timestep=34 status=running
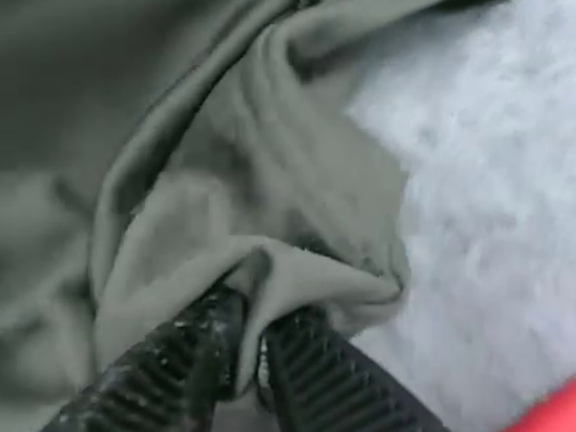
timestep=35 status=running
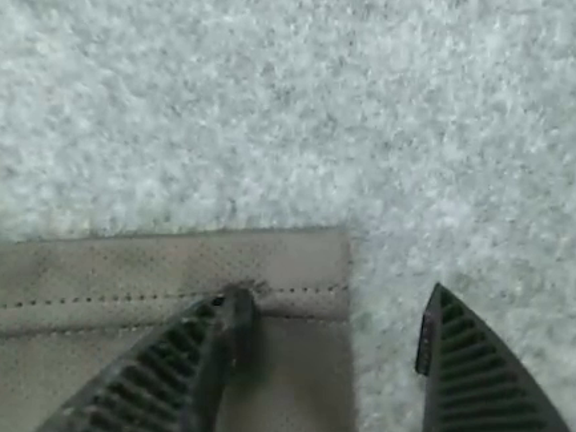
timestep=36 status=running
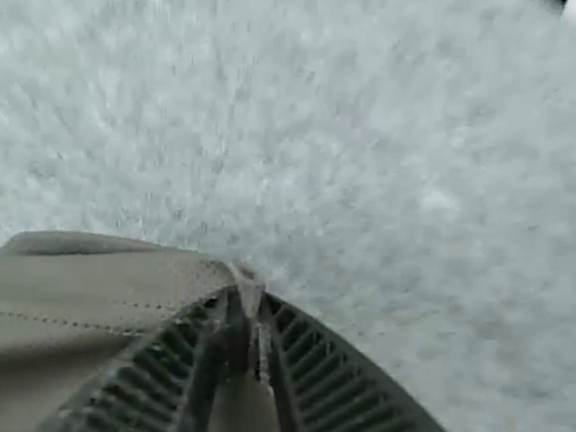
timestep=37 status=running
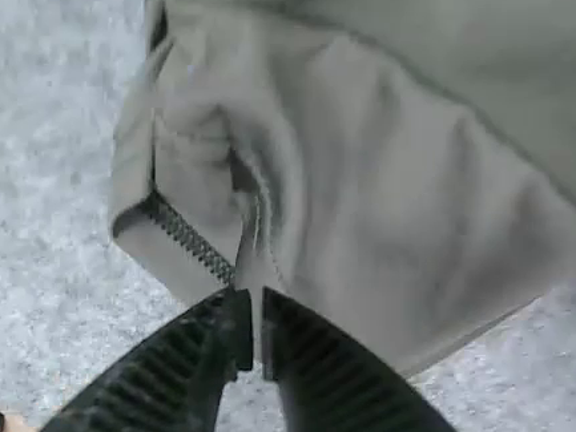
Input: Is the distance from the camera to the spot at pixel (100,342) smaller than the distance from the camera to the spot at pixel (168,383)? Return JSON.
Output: {"result": false}
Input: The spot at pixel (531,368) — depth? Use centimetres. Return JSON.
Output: {"result_cm": 19.5}
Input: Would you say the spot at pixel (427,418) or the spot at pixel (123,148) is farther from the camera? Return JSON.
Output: {"result": "spot at pixel (123,148)"}
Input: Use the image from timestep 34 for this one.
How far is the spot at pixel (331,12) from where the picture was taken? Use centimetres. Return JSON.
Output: {"result_cm": 16.5}
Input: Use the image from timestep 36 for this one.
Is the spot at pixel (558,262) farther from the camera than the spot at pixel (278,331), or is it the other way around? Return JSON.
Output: {"result": "spot at pixel (558,262)"}
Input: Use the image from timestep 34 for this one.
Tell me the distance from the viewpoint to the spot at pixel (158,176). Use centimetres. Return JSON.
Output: {"result_cm": 16.4}
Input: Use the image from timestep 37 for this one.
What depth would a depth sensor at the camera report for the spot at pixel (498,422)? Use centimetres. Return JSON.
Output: {"result_cm": 20.3}
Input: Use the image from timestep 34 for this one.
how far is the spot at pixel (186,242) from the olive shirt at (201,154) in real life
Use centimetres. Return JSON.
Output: {"result_cm": 2.5}
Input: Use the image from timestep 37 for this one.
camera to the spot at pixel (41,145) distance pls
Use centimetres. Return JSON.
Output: {"result_cm": 16.3}
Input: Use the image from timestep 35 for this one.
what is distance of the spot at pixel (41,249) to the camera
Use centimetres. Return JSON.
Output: {"result_cm": 12.2}
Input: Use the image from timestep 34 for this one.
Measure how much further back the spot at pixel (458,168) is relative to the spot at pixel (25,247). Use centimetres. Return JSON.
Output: {"result_cm": 3.9}
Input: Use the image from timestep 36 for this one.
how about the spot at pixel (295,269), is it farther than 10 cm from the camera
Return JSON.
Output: {"result": true}
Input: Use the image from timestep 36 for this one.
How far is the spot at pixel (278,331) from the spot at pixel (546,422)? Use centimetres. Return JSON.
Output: {"result_cm": 16.6}
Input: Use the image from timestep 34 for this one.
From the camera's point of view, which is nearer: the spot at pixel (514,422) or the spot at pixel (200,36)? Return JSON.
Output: {"result": "spot at pixel (200,36)"}
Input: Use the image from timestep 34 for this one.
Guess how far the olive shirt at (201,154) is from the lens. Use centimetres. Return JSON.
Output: {"result_cm": 16.4}
